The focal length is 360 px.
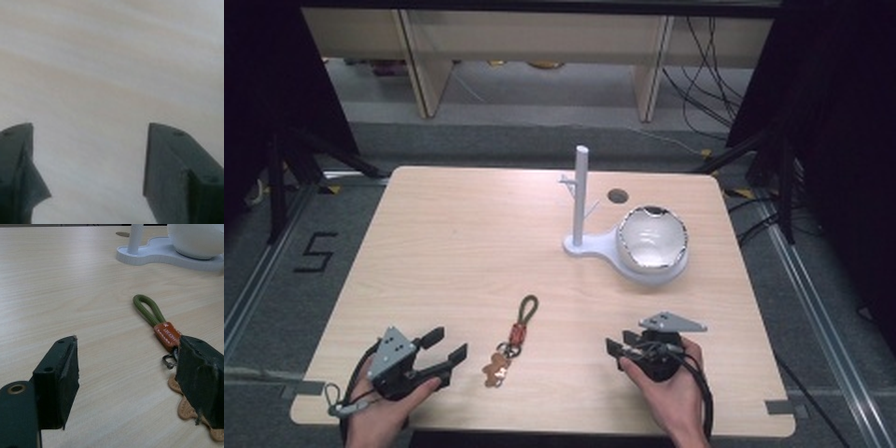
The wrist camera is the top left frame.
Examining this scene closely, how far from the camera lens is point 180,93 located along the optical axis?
0.555ft

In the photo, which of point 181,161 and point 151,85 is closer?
point 181,161

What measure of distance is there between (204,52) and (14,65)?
0.10 meters

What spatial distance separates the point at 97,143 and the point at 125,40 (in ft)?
0.20

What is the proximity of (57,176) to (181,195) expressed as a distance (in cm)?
8.4

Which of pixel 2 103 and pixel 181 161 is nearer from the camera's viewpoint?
pixel 181 161

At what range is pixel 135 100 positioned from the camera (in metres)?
0.17

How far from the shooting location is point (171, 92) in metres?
0.17

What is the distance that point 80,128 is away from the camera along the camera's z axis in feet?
0.55

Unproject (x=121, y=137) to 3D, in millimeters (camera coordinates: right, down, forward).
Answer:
(4, 11, 162)

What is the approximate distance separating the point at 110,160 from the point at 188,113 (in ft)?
0.13

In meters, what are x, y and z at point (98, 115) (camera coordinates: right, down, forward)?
(-0.007, 0.002, 0.169)

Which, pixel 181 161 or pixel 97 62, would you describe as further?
pixel 97 62

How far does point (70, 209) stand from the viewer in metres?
0.14

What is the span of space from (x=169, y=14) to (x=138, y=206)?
10.4 centimetres

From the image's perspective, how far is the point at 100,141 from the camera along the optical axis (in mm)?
162

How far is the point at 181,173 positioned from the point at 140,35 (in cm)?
12.1

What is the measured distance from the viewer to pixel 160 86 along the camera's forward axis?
17.3 centimetres

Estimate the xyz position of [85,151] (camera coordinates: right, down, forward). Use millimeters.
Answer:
(-12, 18, 160)

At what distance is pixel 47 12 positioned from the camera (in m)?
0.21

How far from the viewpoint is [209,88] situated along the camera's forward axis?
16.9cm
